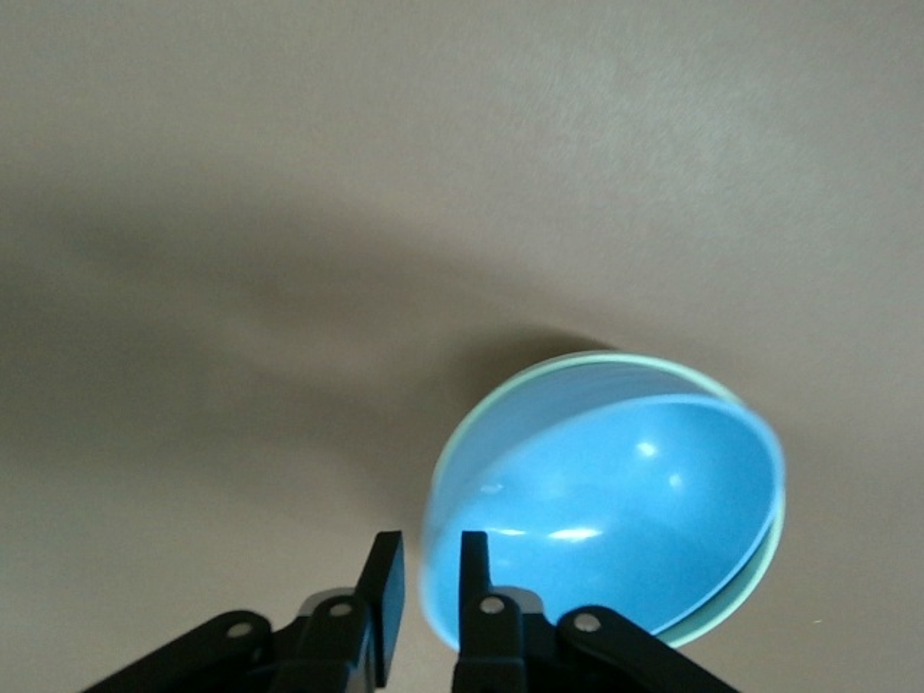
By how much, and which way, is the blue cup @ x=621, y=480 off to the side of the gripper?
=> Should be 79 mm to the right.
